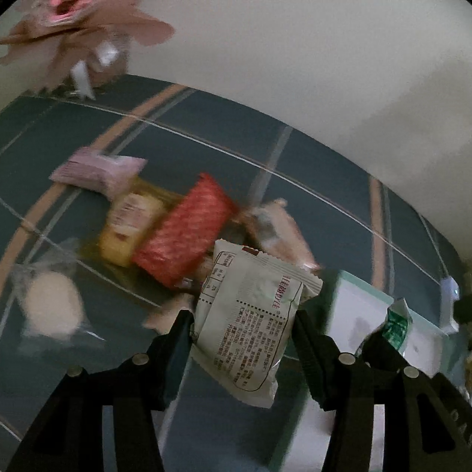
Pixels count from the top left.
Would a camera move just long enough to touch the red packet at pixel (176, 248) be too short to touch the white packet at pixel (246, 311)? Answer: no
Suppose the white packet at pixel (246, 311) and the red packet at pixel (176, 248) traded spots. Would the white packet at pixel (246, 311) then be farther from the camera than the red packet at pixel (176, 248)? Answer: yes
